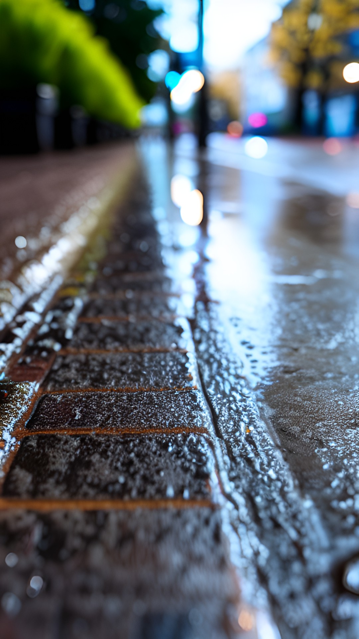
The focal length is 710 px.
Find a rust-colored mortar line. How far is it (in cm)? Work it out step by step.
Location: (115, 432)
Edge pixels: (13, 434), (207, 430)
Size in pixels = √((207 - 13)² + (434 - 430)²) = 194 px
Real size ≈ 21.9 cm
Distance from the camera = focal length × real size / size in pixels = 710 × 21.9 / 194 = 80.1 cm
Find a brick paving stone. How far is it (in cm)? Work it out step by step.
Location: (121, 411)
Edge pixels: (34, 413), (206, 411)
Size in pixels = √((206 - 34)² + (413 - 411)²) = 172 px
Real size ≈ 20.0 cm
Distance from the camera = focal length × real size / size in pixels = 710 × 20.0 / 172 = 82.6 cm
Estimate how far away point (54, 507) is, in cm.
74.6
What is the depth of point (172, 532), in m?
0.73
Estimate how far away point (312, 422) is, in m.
0.81
